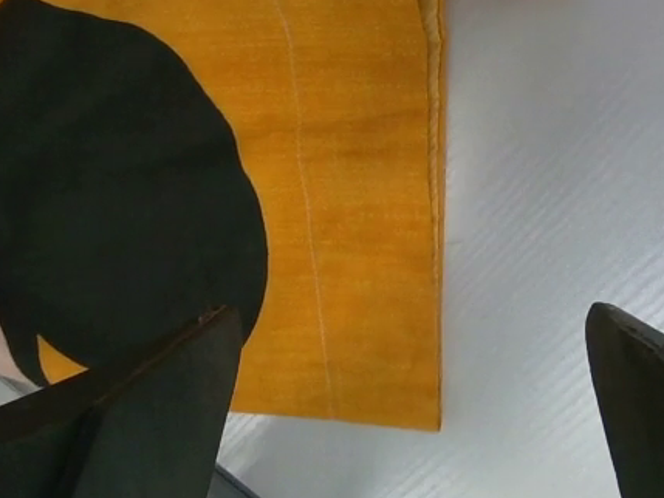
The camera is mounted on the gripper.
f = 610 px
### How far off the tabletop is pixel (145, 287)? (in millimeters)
0

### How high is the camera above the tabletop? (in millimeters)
197

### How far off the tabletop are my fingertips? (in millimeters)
67

